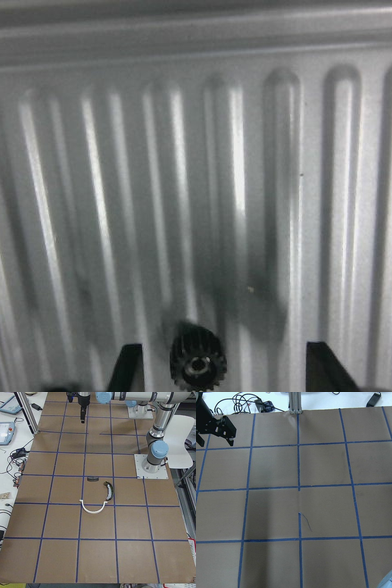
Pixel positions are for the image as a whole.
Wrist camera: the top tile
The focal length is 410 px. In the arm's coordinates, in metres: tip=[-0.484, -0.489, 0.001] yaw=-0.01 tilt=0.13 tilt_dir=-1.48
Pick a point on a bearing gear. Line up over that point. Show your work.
Bearing gear: at (198, 362)
Going straight down, the gripper lands at: (224, 366)
Error right in the image ≈ -0.010 m
Error up in the image ≈ 0.003 m
Image right, in the arm's axes = (cos(yaw), sin(yaw)) = (cos(-0.01), sin(-0.01)) = (1.000, -0.010)
Image up, in the arm's axes = (-sin(yaw), cos(yaw)) = (0.010, 1.000)
Move = error right * image right + error up * image up = -0.010 * (1.000, -0.010) + 0.003 * (0.010, 1.000) = (-0.010, 0.003) m
New position = tip + move = (-0.484, -0.489) + (-0.010, 0.003) = (-0.494, -0.486) m
Distance to move = sqrt((-0.010)^2 + 0.003^2) = 0.010 m
Lined up to begin with (within 0.02 m)? 0.010 < 0.02, so yes
